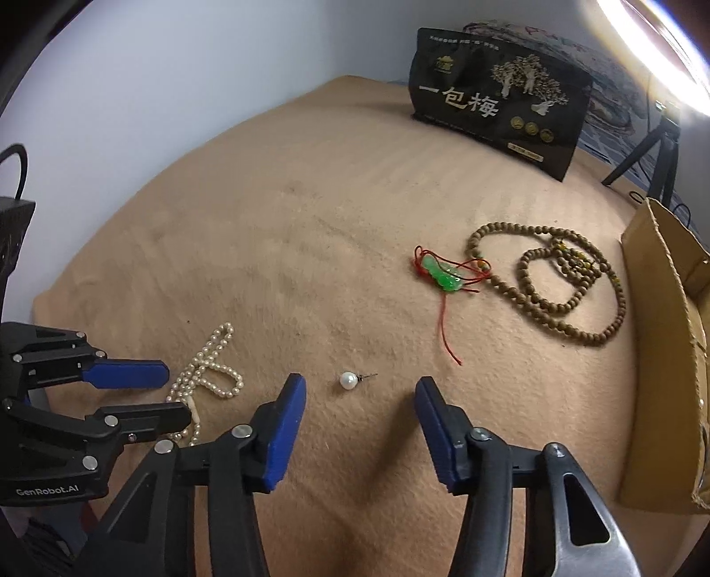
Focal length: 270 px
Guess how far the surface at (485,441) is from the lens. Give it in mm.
71 mm
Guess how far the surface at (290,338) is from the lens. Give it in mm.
146 mm
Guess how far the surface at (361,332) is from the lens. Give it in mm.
145 mm
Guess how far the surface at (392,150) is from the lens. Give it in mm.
254 mm
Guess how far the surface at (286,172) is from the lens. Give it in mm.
239 mm
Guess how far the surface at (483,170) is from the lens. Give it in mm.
231 mm
